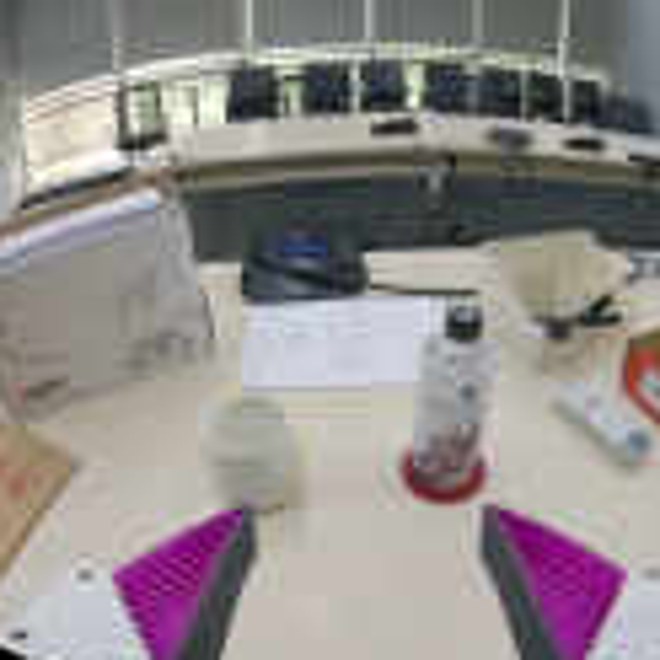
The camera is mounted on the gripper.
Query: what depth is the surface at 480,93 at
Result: roughly 474 centimetres
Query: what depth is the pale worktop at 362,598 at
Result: roughly 36 centimetres
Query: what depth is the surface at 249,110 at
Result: roughly 416 centimetres
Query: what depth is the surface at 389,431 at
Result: roughly 52 centimetres
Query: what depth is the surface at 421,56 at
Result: roughly 476 centimetres
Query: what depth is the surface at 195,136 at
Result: roughly 224 centimetres
